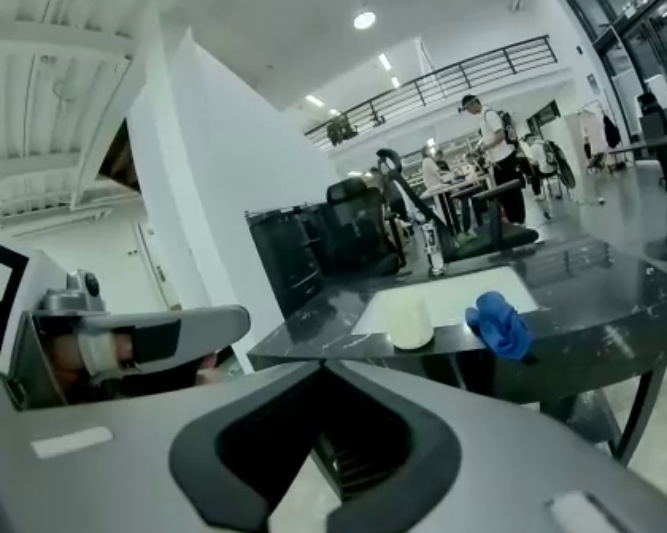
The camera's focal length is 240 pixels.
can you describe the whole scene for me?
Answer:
it's a wide-angle view of a bright indoor space with white walls and a railed balcony up above. a dark, shiny table in front has a pale sheet, a whitish cylinder and a crumpled blue item on it. people are gathered around tables in the background, and there are black office chairs nearby.
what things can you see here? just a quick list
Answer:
dark table, crumpled blue item, whitish cylinder, office chairs, people, railing
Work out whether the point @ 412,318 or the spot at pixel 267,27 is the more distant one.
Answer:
spot at pixel 267,27
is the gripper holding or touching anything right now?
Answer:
no, it looks empty
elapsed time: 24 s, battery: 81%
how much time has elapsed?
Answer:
24 seconds have elapsed.
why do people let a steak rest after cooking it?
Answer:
resting lets the juices settle back into the meat so fewer run out when you cut it.
